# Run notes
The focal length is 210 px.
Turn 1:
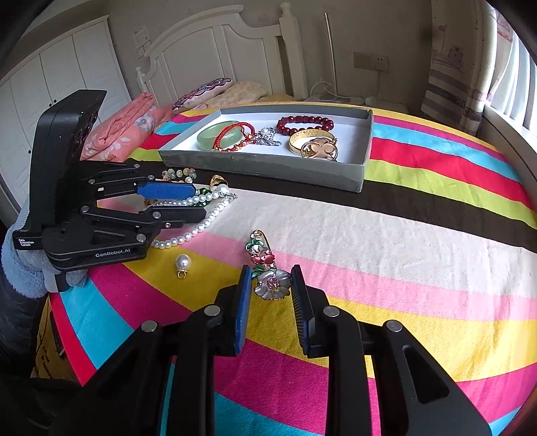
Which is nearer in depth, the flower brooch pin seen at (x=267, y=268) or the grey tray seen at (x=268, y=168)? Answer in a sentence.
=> Depth-wise, of the flower brooch pin seen at (x=267, y=268) and the grey tray seen at (x=268, y=168), the nearer is the flower brooch pin.
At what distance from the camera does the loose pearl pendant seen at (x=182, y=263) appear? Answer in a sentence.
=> The z-distance from the camera to the loose pearl pendant seen at (x=182, y=263) is 153 millimetres.
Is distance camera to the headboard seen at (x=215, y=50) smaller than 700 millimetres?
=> No.
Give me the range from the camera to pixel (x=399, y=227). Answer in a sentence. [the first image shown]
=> The z-distance from the camera to pixel (x=399, y=227) is 149 millimetres.
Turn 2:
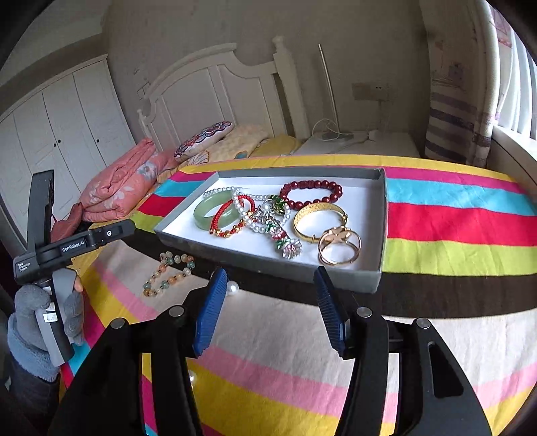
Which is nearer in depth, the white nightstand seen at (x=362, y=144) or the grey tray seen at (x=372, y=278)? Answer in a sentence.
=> Of the white nightstand seen at (x=362, y=144) and the grey tray seen at (x=372, y=278), the shallower in depth is the grey tray.
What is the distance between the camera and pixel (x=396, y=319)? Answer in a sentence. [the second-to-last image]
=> From the look of it, pixel (x=396, y=319) is 104 millimetres from the camera.
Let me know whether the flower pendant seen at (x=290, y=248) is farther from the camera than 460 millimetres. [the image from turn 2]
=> No.
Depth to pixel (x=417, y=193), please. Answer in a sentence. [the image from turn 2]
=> The z-distance from the camera to pixel (x=417, y=193) is 231 millimetres.
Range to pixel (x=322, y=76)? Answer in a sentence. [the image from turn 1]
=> Along the camera's viewing axis, pixel (x=322, y=76) is 854 millimetres out.
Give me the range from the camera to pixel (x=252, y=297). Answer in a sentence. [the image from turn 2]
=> The z-distance from the camera to pixel (x=252, y=297) is 185 millimetres.
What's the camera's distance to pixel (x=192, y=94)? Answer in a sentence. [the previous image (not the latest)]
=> The picture puts pixel (x=192, y=94) at a depth of 878 millimetres.
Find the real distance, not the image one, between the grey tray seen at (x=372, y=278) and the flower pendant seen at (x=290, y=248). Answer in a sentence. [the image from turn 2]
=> The real-world distance between the grey tray seen at (x=372, y=278) and the flower pendant seen at (x=290, y=248) is approximately 87 millimetres.
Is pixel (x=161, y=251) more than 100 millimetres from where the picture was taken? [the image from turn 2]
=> Yes.
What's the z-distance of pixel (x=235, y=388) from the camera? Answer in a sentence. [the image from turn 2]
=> The camera is separated from pixel (x=235, y=388) by 117 millimetres.
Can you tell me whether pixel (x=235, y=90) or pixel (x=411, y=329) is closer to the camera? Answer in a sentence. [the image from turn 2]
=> Weighing pixel (x=235, y=90) against pixel (x=411, y=329) for camera distance, the nearer is pixel (x=411, y=329).
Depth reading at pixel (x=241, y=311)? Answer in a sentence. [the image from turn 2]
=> The distance between the camera and pixel (x=241, y=311) comes out to 174 millimetres.
